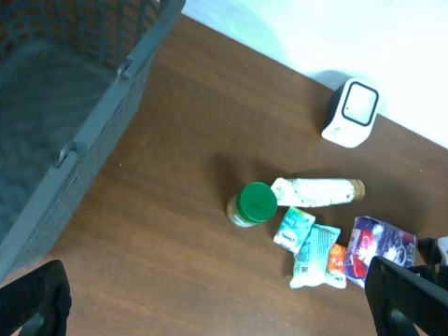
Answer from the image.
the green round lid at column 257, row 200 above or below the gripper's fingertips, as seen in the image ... above
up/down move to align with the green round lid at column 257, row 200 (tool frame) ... down 0.20 metres
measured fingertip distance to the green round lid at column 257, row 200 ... 0.41 metres
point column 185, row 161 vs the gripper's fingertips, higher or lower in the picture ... higher
